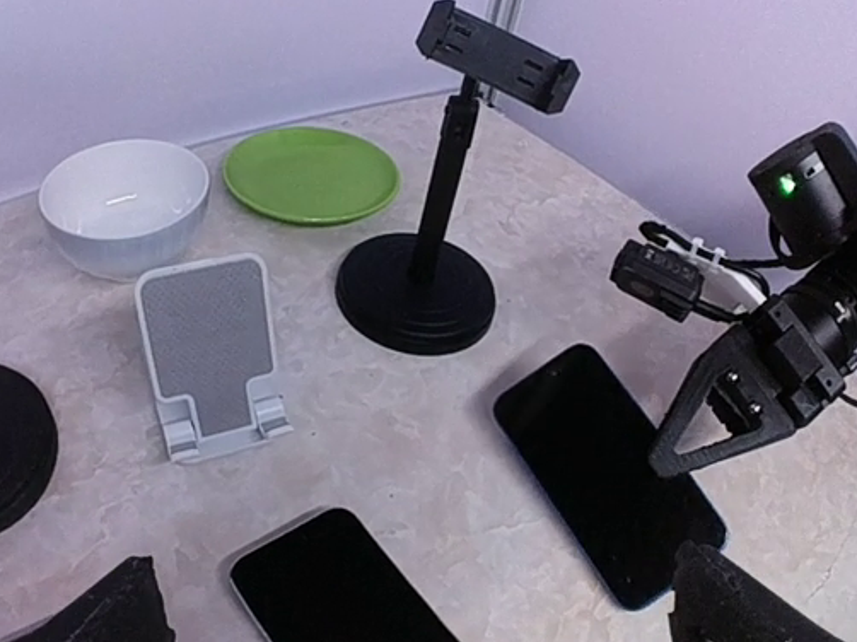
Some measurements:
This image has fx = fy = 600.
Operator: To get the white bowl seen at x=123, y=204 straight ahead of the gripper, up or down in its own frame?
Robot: For pointing at the white bowl seen at x=123, y=204, the required vertical shift in the gripper's frame is down.
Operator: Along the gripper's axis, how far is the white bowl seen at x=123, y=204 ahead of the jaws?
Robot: 0.326 m in the pointing direction.
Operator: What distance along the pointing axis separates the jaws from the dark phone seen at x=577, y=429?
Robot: That'd be 0.218 m.
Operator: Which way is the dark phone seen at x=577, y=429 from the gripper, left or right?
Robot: Right, that's it.
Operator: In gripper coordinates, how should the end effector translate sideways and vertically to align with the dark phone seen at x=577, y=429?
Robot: Aligning the claw with the dark phone seen at x=577, y=429 in gripper coordinates takes 0.101 m right and 0.141 m down.
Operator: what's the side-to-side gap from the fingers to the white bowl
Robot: 0.207 m left to line up with the white bowl.
